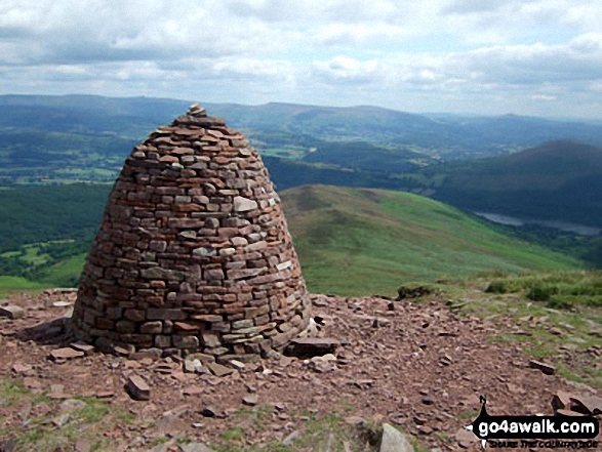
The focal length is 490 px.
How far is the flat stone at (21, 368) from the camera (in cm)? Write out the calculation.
Endpoints: (11, 367), (32, 368)
Actual span ≈ 38.2 cm
Span in the image = √((32 − 11)² + (368 − 367)²) = 21 px
Distance = focal length × actual span ÷ span in the image = 490 × 38.2 ÷ 21 = 891.3 cm
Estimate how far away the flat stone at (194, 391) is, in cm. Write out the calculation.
Endpoints: (181, 391), (204, 389)
Actual span ≈ 37.7 cm
Span in the image = √((204 − 181)² + (391 − 389)²) = 23 px
Distance = focal length × actual span ÷ span in the image = 490 × 37.7 ÷ 23 = 803.2 cm
